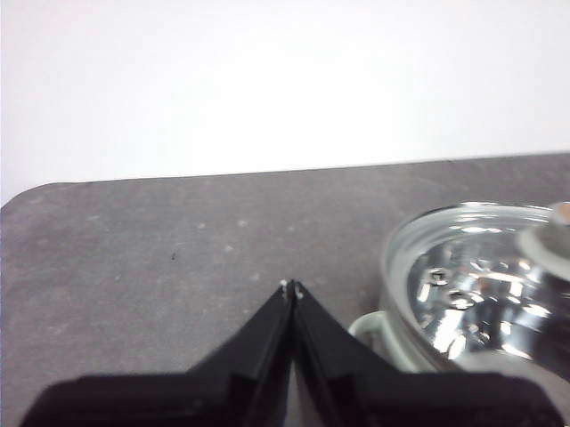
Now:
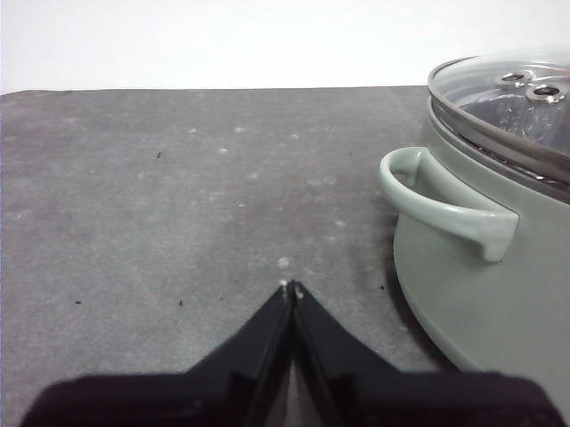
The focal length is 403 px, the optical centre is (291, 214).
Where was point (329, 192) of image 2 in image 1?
[321, 294]
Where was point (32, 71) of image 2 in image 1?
[56, 167]
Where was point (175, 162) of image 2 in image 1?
[188, 264]
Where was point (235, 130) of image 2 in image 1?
[239, 223]
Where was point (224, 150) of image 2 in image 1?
[230, 248]
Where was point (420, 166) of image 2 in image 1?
[378, 329]
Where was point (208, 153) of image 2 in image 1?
[216, 252]
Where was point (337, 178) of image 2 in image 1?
[327, 277]
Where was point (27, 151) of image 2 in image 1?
[59, 256]
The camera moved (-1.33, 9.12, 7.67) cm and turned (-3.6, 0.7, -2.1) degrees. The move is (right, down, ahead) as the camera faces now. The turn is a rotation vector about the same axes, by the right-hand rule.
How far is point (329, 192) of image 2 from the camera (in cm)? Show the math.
Match in image 1: (321, 294)
Lens distortion: small
Corrected for the turn = (321, 294) rotated by (3.6, -0.7, 2.1) degrees = (313, 269)
Shift in y = 269 - 192 = 77 px
Pixels from centre = 269 - 214 = 55 px
Depth = (focal length * move down - pixels from centre * move ahead) / shift = (403 * 9.12 - 55 * 7.67) / 77 = (3675.36 - 421.85) / 77 = 3253.51 / 77 = 42.3 cm
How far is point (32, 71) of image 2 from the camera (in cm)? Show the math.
Match in image 1: (56, 167)
Lens distortion: small
Corrected for the turn = (56, 167) rotated by (3.6, -0.7, 2.1) degrees = (49, 132)
Shift in y = 132 - 71 = 61 px
Pixels from centre = 132 - 214 = -82 px
Depth = (focal length * move down - pixels from centre * move ahead) / shift = (403 * 9.12 - (-82) * 7.67) / 61 = (3675.36 - (-628.94)) / 61 = 4304.3 / 61 = 70.6 cm
